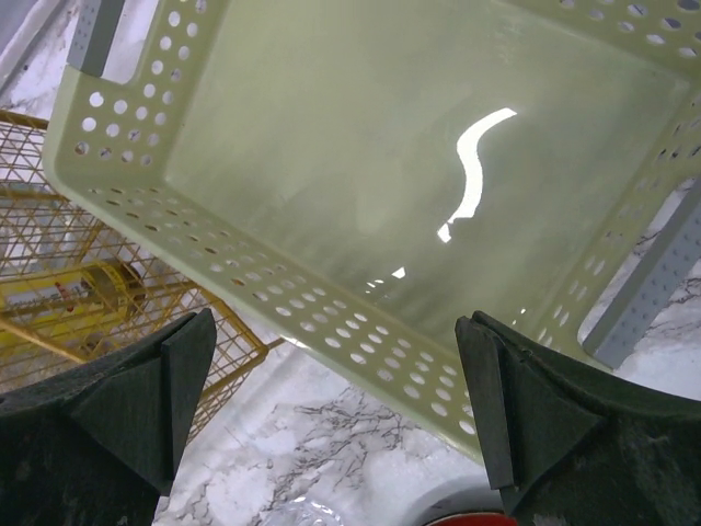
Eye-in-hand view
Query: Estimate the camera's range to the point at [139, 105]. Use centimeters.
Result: I'd estimate 26.1cm.
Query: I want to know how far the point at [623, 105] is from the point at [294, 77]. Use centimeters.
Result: About 19.0cm apart.
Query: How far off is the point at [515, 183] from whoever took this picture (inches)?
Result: Around 9.6in.
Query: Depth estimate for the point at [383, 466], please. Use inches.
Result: 11.4in from the camera.
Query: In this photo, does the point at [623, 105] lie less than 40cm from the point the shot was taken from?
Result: yes
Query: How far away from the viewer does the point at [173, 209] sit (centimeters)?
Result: It's 28.0cm away.
